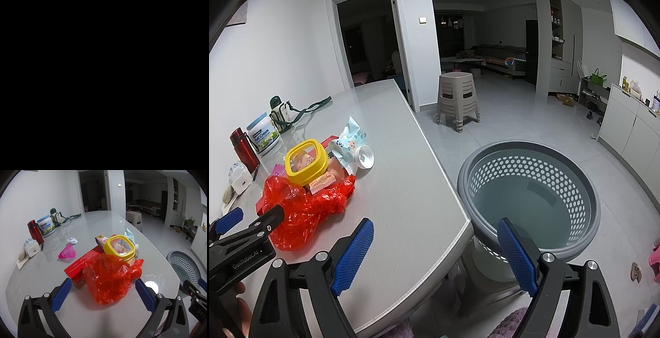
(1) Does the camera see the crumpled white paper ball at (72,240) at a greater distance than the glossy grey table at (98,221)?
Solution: No.
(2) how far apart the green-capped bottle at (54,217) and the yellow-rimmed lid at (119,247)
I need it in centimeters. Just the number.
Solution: 72.9
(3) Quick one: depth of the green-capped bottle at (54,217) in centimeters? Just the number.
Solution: 58.1
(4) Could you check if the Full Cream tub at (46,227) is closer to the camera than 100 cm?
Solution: Yes.
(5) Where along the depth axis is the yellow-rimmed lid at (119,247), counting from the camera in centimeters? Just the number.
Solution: 19.4
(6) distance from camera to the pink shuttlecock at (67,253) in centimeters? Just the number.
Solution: 27.1
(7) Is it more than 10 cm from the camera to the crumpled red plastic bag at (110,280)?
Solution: Yes.
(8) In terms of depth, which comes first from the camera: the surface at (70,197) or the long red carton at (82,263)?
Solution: long red carton at (82,263)
